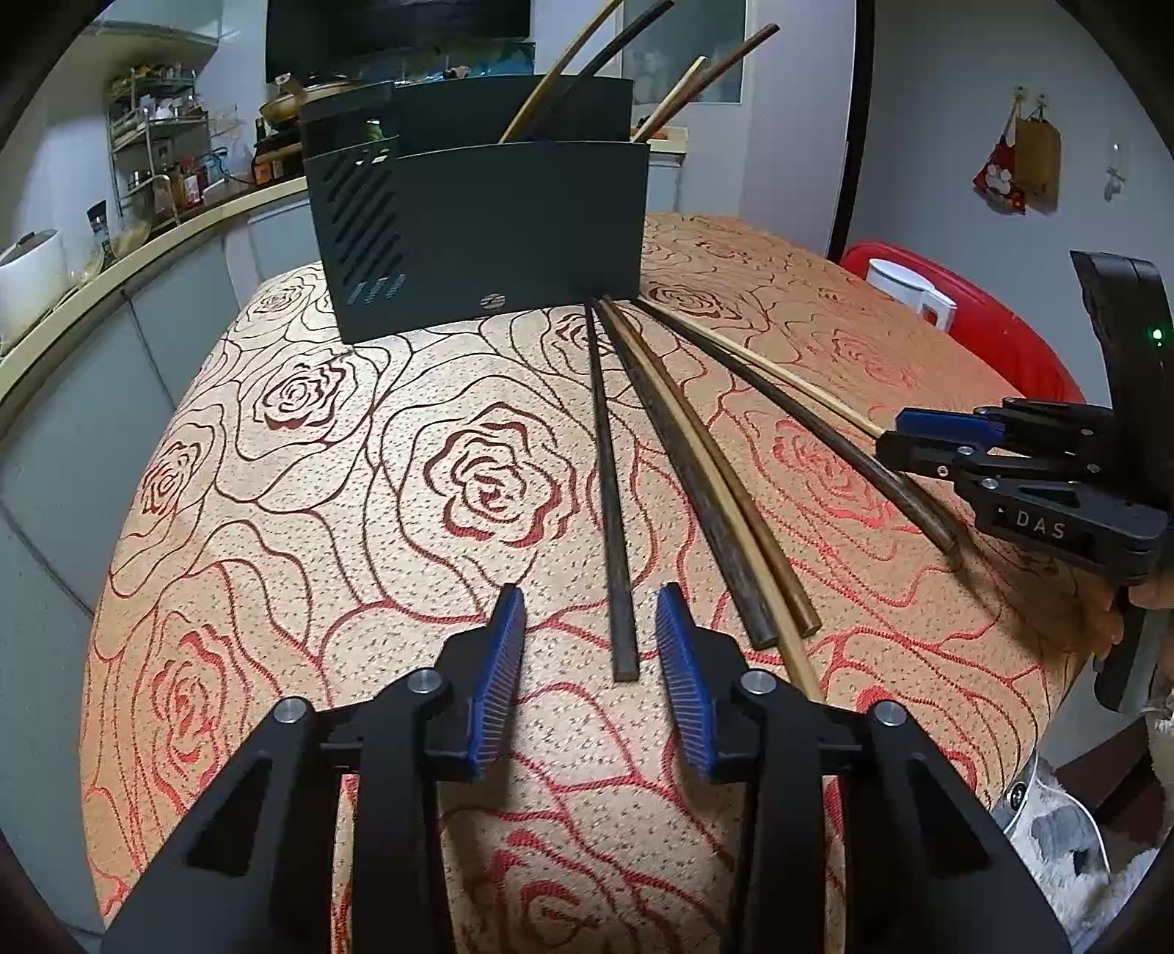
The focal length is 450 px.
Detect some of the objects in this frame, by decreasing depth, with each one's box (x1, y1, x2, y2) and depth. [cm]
- white mug: [867, 258, 957, 332], 56.5 cm
- light wooden chopstick: [639, 296, 885, 440], 20.8 cm
- black chopstick: [591, 302, 779, 650], 12.8 cm
- brown wooden chopstick: [596, 299, 824, 702], 12.7 cm
- brown wooden chopstick: [585, 303, 640, 682], 12.5 cm
- brown wooden chopstick: [647, 349, 822, 639], 12.3 cm

